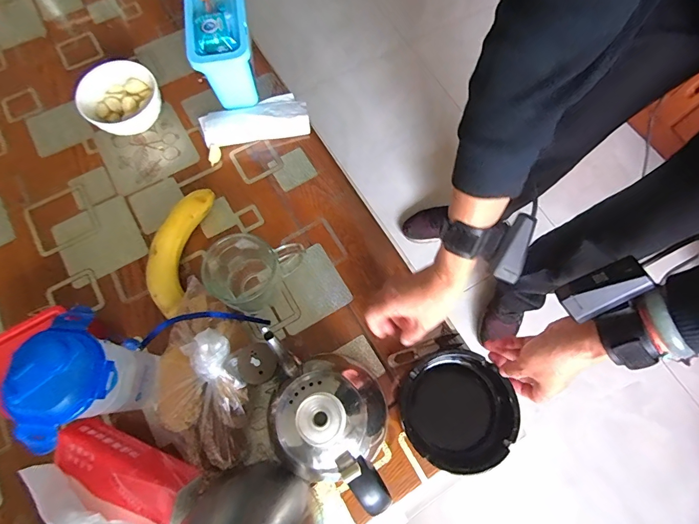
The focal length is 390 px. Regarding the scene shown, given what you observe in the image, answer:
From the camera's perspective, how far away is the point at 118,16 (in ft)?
2.367

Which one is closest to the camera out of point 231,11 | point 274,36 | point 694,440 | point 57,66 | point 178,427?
point 178,427

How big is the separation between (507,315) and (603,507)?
0.475m

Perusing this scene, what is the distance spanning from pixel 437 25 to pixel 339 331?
1.187m

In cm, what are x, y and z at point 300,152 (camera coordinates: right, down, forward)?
(-7.6, -17.1, 61.5)

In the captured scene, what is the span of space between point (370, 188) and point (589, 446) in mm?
858

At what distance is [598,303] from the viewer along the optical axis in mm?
345

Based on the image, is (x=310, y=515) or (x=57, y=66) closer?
(x=310, y=515)

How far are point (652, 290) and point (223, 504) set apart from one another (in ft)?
1.384

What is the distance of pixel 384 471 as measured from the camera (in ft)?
1.566

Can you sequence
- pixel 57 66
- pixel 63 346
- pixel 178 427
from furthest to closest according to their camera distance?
1. pixel 57 66
2. pixel 178 427
3. pixel 63 346

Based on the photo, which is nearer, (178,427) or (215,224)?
(178,427)

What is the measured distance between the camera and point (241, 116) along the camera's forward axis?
0.608 m

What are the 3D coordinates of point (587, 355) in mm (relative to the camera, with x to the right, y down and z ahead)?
(221, 87, 365)

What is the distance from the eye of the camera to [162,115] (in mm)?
634

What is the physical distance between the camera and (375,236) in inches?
22.59

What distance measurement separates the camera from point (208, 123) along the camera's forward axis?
1.975 ft

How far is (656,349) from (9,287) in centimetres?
78.3

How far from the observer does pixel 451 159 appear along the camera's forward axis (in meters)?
1.183

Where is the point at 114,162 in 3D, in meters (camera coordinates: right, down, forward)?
(-0.368, -0.155, 0.616)

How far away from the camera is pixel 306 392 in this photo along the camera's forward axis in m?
0.373

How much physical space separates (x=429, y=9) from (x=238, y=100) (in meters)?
0.991

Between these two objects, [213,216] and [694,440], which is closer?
[213,216]
